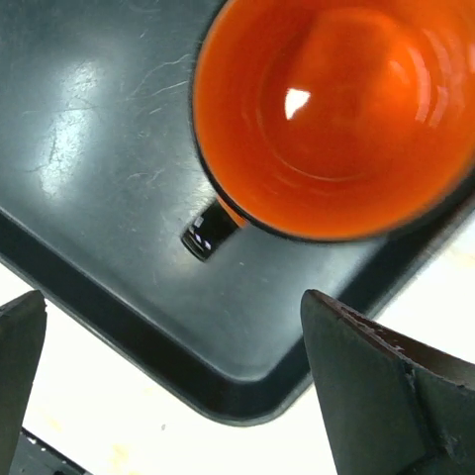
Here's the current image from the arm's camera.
how much further forward from the gripper tips to the orange mug
Measure in millimeters. Roughly is fine.
Answer: 92 mm.
In which lateral direction, left or right, does the orange mug sit relative to the gripper?
Answer: Right.
